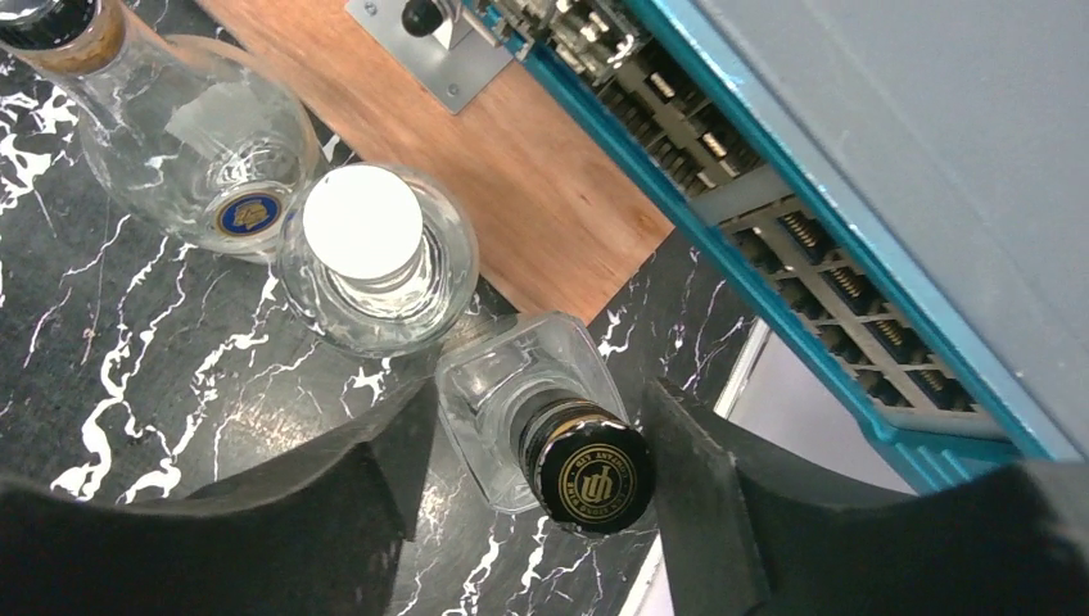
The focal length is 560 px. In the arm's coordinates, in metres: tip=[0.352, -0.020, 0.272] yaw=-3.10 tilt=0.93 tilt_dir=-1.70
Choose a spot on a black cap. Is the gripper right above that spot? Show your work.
Black cap: pixel (587, 462)
Going straight down, the gripper lands at: (538, 384)
Offset right in the image ~ 0.003 m
Offset up in the image ~ -0.014 m
Image right, in the arm's axes = (cos(yaw), sin(yaw)) = (cos(-3.10), sin(-3.10)) = (-0.999, -0.042)
Image up, in the arm's axes = (-sin(yaw), cos(yaw)) = (0.042, -0.999)
Move = offset right * image right + offset up * image up = 0.003 * (-0.999, -0.042) + (-0.014) * (0.042, -0.999) = (-0.004, 0.014) m
Goal = tip + move = (0.352, -0.020) + (-0.004, 0.014) = (0.348, -0.006) m
Distance to move = sqrt((-0.004)**2 + 0.014**2) = 0.015 m
Lined up (within 0.02 m)? 0.015 < 0.02, so yes
